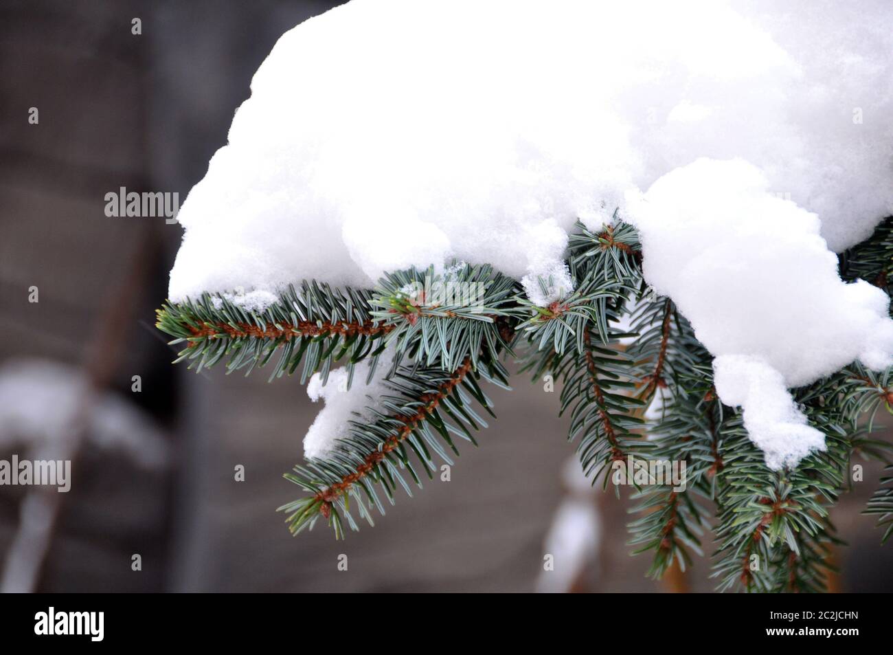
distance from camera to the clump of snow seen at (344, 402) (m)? 0.333 m
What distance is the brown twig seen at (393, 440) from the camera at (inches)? 12.4 in
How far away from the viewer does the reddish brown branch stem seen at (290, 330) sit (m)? 0.301 m
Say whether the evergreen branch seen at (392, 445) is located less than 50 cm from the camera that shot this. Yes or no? yes
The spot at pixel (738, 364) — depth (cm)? 28.0 cm
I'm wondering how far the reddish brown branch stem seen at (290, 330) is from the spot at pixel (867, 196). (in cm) 22.3 cm
